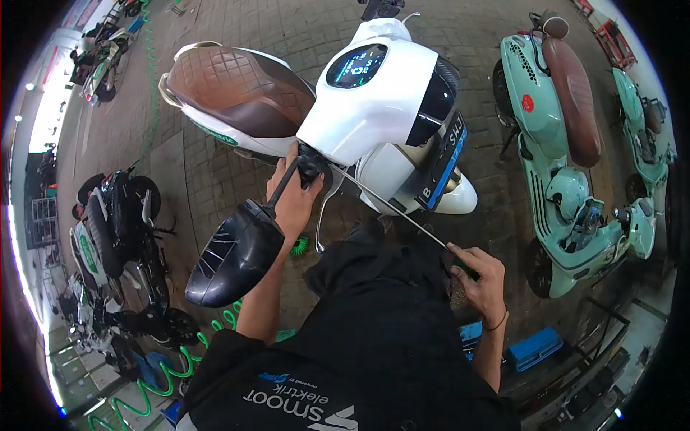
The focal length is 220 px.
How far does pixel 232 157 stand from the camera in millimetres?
1512

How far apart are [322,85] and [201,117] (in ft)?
2.367

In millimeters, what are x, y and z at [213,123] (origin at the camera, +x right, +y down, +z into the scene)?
(-562, -387, 780)

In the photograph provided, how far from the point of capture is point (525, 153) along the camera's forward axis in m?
0.878

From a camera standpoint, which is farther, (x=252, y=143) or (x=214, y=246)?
(x=252, y=143)

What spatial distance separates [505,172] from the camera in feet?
3.876

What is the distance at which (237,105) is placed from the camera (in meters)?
0.703

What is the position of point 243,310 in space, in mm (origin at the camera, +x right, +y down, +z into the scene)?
(-175, 170, 335)

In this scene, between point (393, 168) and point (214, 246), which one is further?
point (393, 168)

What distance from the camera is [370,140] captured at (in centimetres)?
35.2

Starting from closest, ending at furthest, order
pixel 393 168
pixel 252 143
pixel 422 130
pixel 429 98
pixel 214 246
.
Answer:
pixel 214 246
pixel 429 98
pixel 422 130
pixel 393 168
pixel 252 143

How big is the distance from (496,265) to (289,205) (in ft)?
1.194

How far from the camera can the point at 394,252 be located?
0.425 meters

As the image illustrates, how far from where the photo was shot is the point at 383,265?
0.417 meters

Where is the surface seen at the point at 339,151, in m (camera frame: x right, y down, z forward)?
(-0.006, -0.101, 0.355)

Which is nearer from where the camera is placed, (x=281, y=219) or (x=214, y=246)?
(x=214, y=246)

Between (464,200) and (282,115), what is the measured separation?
2.550ft

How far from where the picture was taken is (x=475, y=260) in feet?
1.059

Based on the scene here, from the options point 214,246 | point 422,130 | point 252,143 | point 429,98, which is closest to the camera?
point 214,246

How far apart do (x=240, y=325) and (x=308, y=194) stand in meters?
0.262

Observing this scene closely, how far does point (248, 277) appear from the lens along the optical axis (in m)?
0.192

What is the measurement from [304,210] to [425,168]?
0.336m

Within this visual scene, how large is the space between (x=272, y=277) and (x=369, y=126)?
28.5 cm
